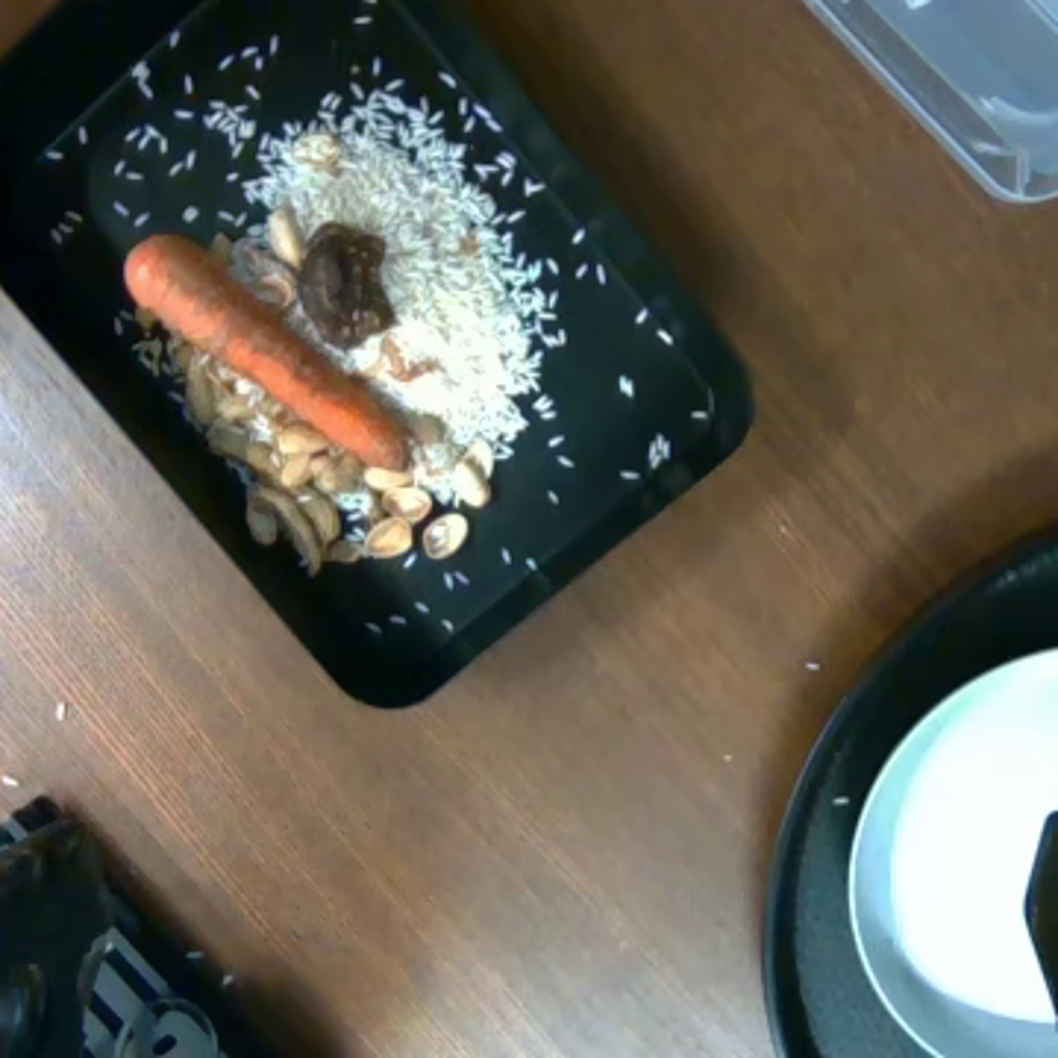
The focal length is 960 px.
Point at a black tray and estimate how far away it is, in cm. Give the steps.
Position in the image: (27, 145)
Opposite edges: (140, 446), (535, 112)
Span in the image = sqrt((535 - 140)^2 + (446 - 112)^2) = 517 px
Real span: about 19.4 cm
Distance = focal length * real span / span in the image = 960 * 19.4 / 517 = 36.0 cm
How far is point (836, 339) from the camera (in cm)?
37.0
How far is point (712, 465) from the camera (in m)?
0.352
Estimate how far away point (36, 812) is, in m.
0.398
